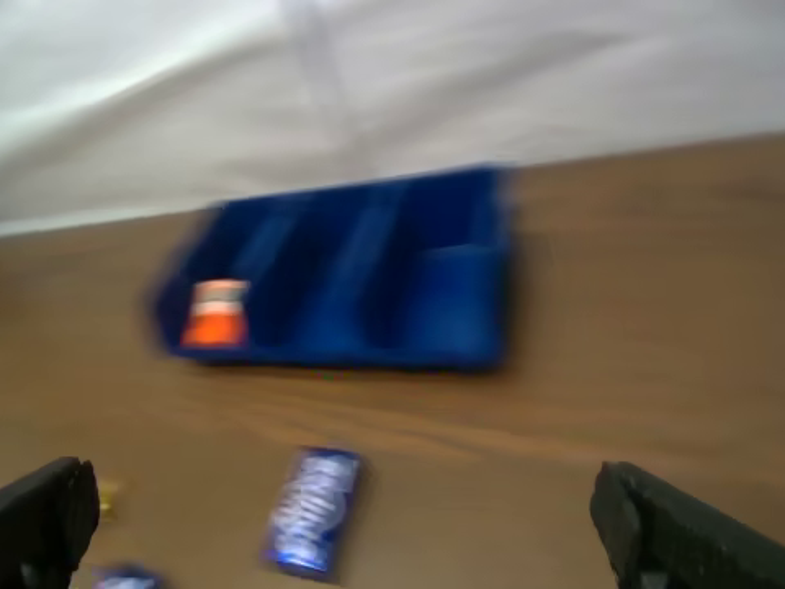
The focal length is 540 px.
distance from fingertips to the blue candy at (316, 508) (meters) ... 0.245
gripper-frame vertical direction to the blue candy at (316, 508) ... down
